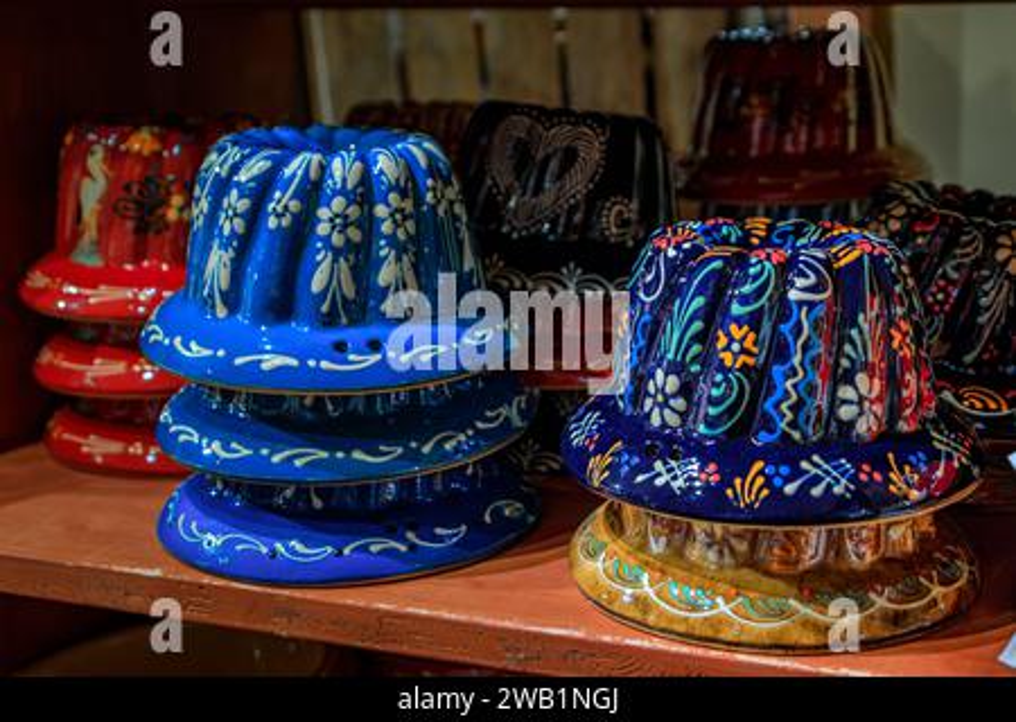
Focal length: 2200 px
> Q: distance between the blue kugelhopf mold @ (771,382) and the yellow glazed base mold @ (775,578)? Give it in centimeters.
around 11 cm
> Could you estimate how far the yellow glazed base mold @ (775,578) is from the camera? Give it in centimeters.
around 125 cm
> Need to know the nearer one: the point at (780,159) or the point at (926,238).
the point at (926,238)
